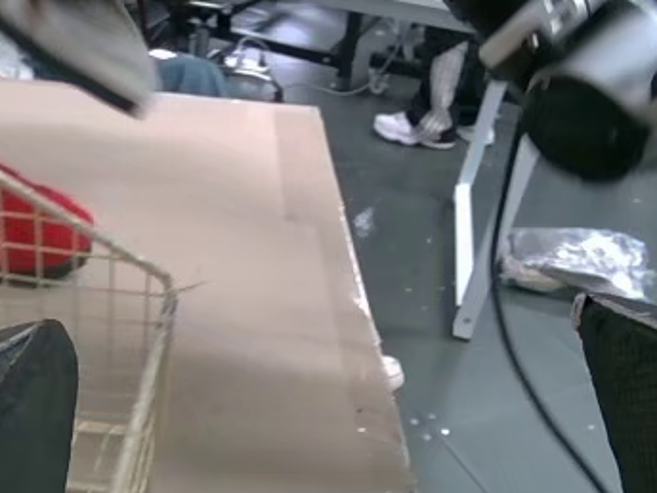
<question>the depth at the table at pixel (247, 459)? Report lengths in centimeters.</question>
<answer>~32.3 centimeters</answer>
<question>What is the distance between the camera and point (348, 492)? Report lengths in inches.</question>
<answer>~12.5 inches</answer>
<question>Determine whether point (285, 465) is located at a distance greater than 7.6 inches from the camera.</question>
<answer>yes</answer>
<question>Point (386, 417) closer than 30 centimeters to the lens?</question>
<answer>no</answer>
